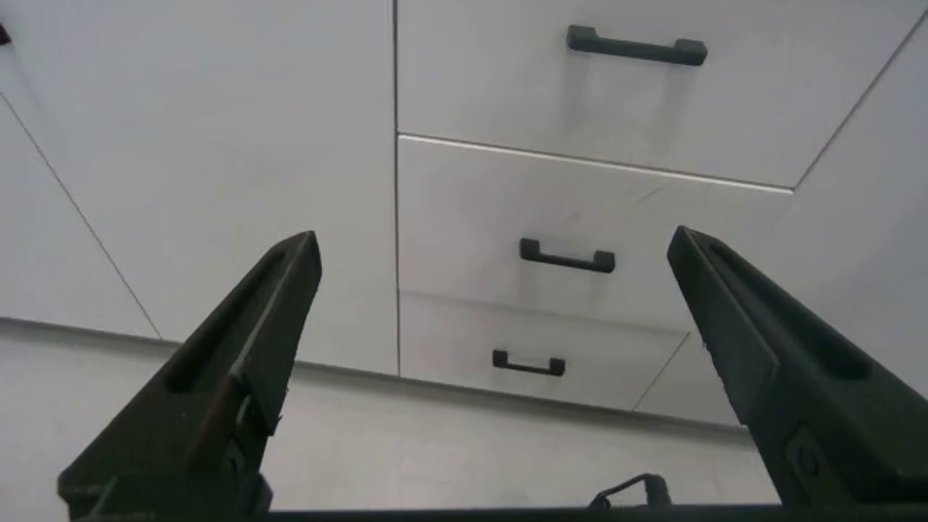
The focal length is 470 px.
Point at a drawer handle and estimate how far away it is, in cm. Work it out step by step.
Pixel: (688, 52)
Opposite edges: (567, 37), (706, 54)
Size in pixels = sqrt((706 - 567)^2 + (54 - 37)^2) = 140 px
Physical size ≈ 10.6 cm
Distance from the camera = focal length * physical size / size in pixels = 470 * 10.6 / 140 = 35.6 cm
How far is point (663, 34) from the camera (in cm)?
36.0
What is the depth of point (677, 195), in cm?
46.0
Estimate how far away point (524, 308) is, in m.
0.602
